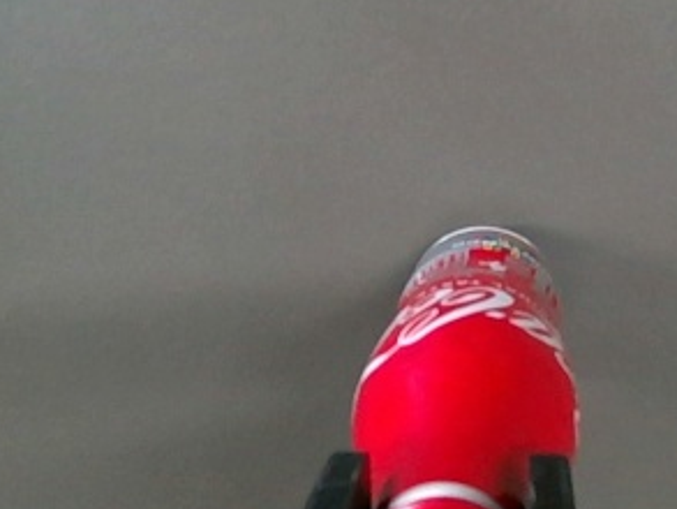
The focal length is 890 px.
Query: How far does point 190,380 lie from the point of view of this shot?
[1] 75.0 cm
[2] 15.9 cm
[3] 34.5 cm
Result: 3
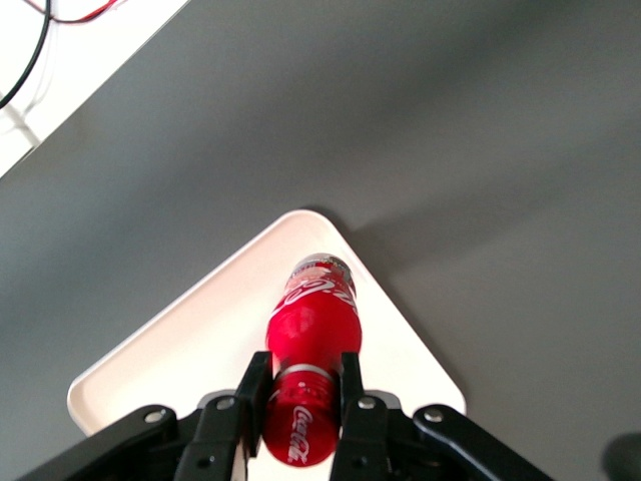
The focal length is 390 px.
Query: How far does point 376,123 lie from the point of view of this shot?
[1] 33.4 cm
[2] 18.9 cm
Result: 1
